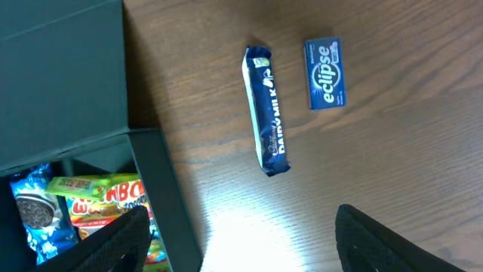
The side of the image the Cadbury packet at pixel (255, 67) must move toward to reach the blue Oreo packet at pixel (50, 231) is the left.
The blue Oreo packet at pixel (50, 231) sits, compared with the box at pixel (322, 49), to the left in the photo.
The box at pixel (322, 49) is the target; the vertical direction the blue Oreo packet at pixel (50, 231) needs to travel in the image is up.
